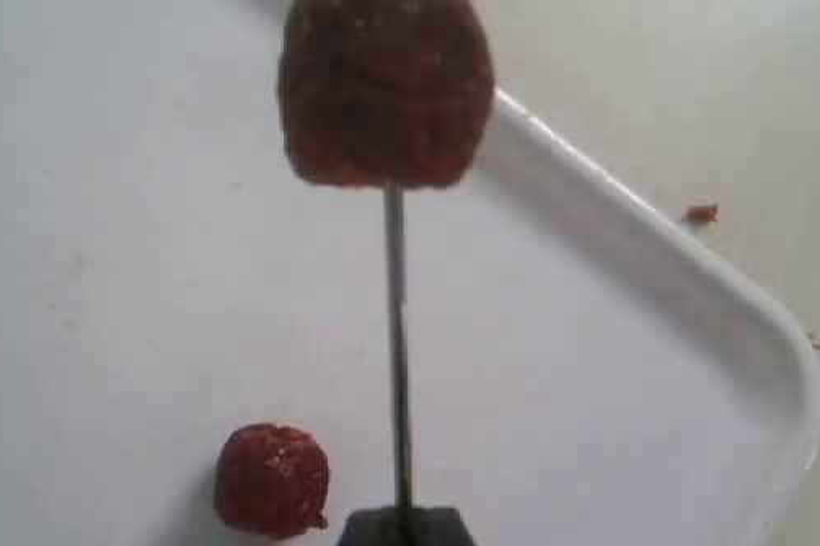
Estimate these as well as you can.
Does the loose date seen at column 273, row 479 or the skewer seen at column 395, row 326 sit farther from the camera?
the skewer
Could you tell me whether the loose date seen at column 273, row 479 would fit into a gap 6 cm wide?
yep
Measure the straight-line distance from the skewer seen at column 395, row 326 to the threaded date seen at column 387, row 90. Roughly is fine.
~12 cm
